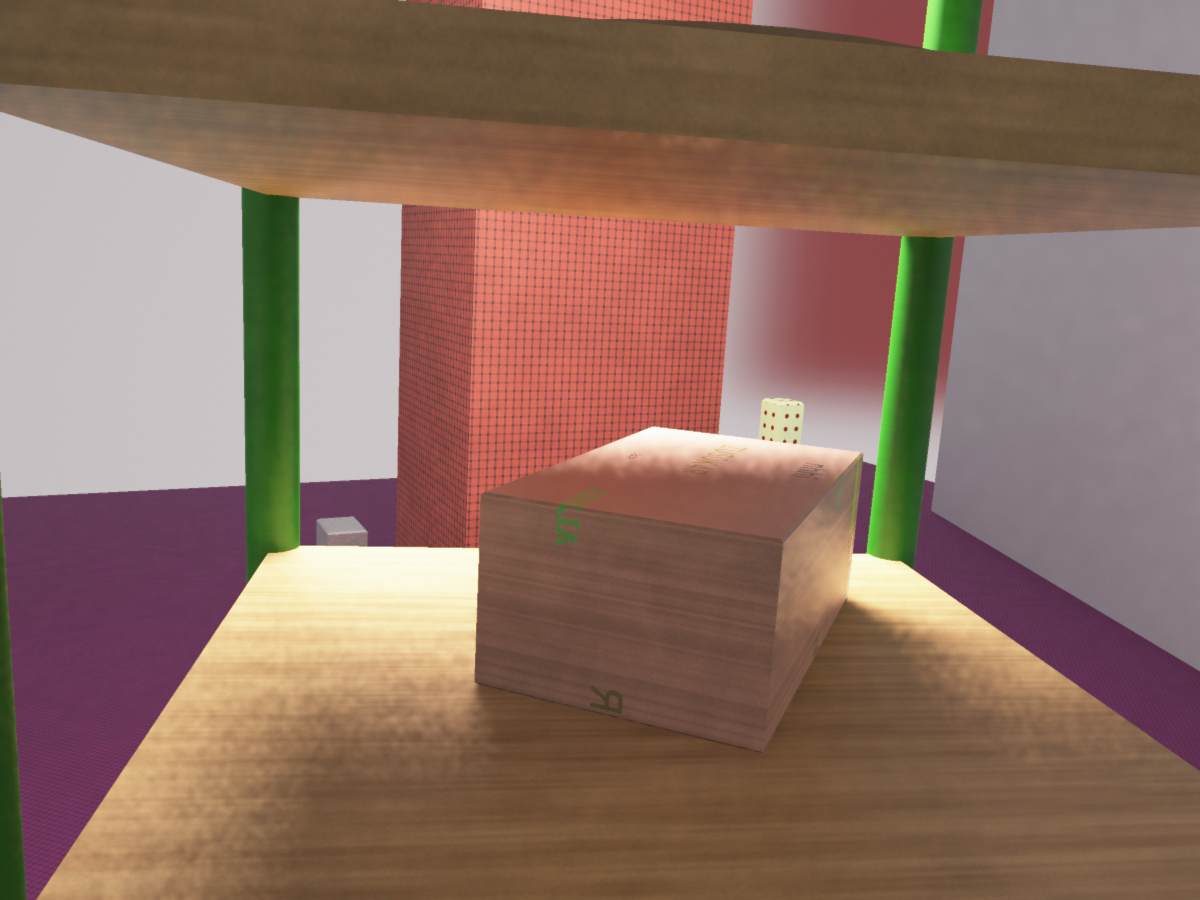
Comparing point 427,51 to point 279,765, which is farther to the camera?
point 279,765

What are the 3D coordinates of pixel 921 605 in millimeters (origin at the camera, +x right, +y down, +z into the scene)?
(121, 59, 365)

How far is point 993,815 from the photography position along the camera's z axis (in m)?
0.223

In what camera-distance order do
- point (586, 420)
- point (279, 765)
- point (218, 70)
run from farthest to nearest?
point (586, 420), point (279, 765), point (218, 70)

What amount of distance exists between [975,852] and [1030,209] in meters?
0.147

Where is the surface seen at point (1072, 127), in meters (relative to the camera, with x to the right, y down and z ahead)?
(0.070, -0.048, 0.145)

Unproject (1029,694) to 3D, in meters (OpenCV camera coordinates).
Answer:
(0.129, 0.073, 0.290)

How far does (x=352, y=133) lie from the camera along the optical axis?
15.6 cm

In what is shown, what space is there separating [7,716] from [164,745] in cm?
10.0

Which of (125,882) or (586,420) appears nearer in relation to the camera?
(125,882)

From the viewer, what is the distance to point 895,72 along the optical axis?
139mm

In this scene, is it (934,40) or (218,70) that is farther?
(934,40)

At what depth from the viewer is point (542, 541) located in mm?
260

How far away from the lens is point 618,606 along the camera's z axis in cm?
25.4

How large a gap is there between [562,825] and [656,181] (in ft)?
0.464

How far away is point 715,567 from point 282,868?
0.117 metres

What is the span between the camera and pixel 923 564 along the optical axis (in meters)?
3.777

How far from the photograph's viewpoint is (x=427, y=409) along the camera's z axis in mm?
1541

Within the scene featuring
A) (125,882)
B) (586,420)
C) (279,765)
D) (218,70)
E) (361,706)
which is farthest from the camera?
(586,420)

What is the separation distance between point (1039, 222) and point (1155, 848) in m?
0.163

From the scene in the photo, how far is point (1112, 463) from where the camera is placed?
10.828ft

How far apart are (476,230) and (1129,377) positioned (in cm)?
271.8

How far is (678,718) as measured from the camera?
0.252m
